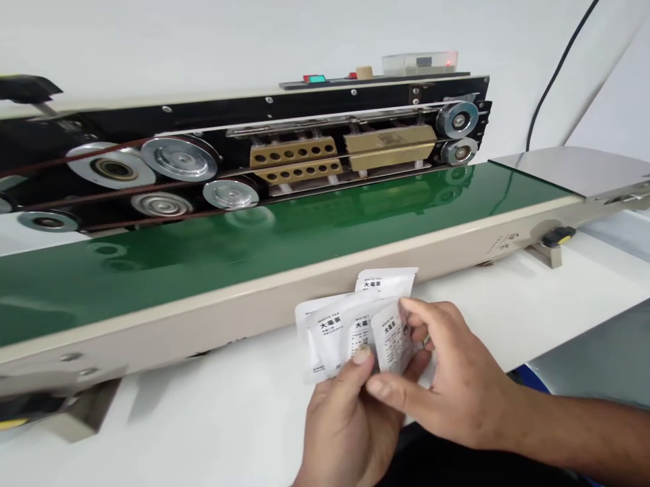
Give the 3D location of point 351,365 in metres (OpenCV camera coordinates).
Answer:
(0.020, 0.124, 0.168)

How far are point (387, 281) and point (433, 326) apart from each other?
0.204ft

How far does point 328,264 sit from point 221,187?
0.182 metres

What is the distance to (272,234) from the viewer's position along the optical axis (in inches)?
13.28

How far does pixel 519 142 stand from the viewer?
0.445 metres

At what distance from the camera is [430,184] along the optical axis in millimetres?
299

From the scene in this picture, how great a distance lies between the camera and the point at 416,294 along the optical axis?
268mm

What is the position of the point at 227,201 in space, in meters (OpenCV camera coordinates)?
(-0.100, -0.060, 0.283)

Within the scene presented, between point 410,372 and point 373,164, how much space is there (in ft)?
1.018

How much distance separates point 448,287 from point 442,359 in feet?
0.480

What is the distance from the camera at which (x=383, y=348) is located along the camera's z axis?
0.170 m

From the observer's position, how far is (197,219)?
1.008ft

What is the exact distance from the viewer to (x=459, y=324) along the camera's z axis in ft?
0.527

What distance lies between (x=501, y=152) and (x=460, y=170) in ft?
1.203

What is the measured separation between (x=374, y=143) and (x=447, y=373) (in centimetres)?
29.9

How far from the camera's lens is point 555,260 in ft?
0.679

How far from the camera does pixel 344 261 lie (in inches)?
6.91

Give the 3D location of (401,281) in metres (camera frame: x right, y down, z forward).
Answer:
(0.072, 0.049, 0.198)
